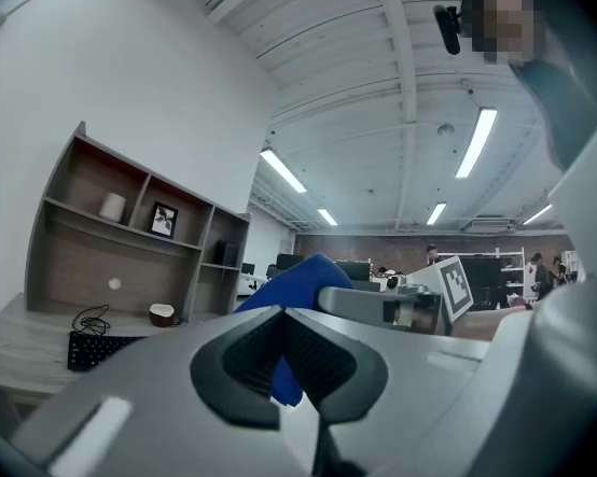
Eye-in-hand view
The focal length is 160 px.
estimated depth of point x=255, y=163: 1.15 m.
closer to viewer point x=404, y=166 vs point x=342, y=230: Point x=404, y=166.
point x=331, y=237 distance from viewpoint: 5.84 m.
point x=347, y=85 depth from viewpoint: 1.32 m.
